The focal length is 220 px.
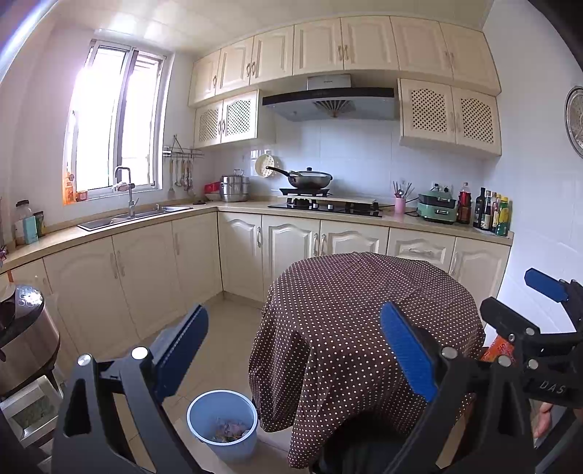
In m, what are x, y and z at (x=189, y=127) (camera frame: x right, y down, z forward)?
(-1.018, -1.135, 1.823)

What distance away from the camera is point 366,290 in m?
0.561

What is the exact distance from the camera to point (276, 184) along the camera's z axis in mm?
2011

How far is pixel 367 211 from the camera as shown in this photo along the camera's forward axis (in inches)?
57.80

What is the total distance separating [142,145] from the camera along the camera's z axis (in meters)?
1.542

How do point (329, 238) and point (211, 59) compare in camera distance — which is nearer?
point (329, 238)

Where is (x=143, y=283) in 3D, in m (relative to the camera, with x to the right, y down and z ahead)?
(-0.882, 0.235, 1.098)

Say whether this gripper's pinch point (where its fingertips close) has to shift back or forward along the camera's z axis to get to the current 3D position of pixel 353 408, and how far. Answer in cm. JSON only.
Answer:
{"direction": "forward", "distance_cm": 18.6}

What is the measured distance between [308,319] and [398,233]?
3.072ft

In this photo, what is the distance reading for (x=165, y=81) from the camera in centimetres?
144.6

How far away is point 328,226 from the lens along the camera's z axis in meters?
1.324

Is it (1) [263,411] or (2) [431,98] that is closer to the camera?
(1) [263,411]

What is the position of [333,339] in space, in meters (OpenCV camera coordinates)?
(0.072, 0.172, 0.374)

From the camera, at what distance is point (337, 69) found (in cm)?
115.7

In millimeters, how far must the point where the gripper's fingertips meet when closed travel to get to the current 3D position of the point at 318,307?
374

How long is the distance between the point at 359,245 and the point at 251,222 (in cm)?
74.2

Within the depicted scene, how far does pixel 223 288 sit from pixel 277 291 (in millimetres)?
1405

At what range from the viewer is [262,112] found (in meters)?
1.655

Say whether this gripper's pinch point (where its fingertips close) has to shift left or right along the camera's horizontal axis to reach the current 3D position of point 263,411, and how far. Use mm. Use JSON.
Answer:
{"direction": "left", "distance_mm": 90}

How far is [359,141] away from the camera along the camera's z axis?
1628mm

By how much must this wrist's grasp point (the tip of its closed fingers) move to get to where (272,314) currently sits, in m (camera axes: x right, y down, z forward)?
(-0.051, 0.137, 0.395)

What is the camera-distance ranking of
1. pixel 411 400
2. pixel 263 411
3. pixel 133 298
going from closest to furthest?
1. pixel 411 400
2. pixel 263 411
3. pixel 133 298

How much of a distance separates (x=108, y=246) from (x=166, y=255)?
42.0 cm

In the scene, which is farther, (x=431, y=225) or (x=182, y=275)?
(x=182, y=275)

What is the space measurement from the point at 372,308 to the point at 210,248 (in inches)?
55.73

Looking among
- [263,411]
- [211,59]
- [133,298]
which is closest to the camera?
[263,411]

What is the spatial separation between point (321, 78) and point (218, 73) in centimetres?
98.1
